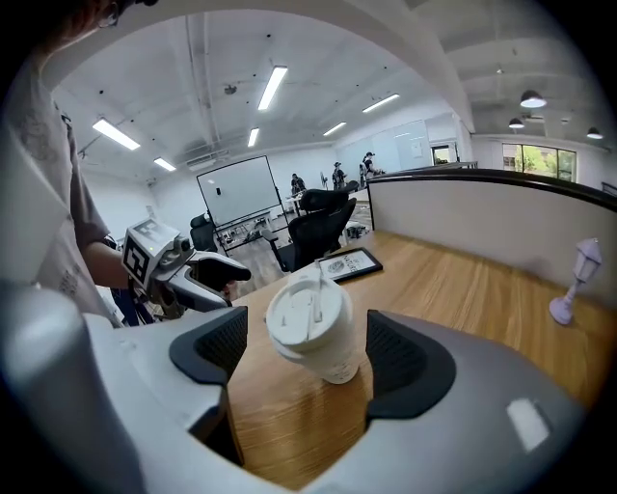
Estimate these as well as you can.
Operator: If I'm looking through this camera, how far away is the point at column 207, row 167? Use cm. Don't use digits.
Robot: four hundred fourteen centimetres
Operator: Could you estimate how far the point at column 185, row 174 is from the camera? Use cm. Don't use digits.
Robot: three hundred eighty-six centimetres
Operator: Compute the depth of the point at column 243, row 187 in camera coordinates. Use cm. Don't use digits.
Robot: two hundred twenty-one centimetres
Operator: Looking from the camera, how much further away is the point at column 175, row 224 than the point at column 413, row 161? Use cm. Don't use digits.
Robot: fifty-five centimetres
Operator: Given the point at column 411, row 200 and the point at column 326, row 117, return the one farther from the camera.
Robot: the point at column 326, row 117
